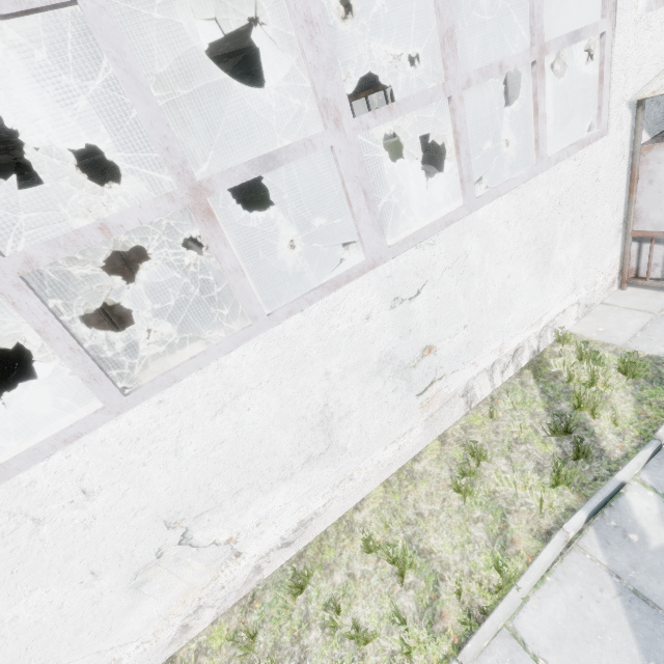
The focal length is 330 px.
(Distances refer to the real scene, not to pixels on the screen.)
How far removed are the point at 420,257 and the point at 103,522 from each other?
3833mm

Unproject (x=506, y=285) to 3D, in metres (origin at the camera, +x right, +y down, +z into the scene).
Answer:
(2.34, -0.62, 4.44)

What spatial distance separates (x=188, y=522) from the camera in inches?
125

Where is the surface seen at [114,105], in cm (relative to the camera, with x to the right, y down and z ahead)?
(-674, -703, 1029)

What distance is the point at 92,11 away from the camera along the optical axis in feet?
6.32

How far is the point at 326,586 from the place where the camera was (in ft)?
11.8

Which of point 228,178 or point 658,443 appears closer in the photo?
point 228,178

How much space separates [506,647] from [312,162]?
74.1ft

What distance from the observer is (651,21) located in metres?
4.27

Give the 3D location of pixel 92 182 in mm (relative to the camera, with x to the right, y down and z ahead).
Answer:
(-11581, -7260, 16078)

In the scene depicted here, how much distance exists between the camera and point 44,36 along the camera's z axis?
5.72m

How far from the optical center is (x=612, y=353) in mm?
4848

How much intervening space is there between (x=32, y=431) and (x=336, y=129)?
11.4 metres

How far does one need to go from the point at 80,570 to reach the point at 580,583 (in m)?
4.33

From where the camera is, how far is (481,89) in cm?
2527

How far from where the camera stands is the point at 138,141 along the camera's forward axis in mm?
16453

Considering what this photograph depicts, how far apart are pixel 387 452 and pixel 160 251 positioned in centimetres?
715

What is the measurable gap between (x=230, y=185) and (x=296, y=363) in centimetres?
164

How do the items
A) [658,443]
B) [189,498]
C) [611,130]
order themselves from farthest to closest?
1. [611,130]
2. [658,443]
3. [189,498]

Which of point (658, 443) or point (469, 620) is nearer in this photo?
point (469, 620)

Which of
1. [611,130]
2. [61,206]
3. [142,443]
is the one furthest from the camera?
[61,206]

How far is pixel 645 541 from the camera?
3.01 meters

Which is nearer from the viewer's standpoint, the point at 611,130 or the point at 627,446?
the point at 627,446
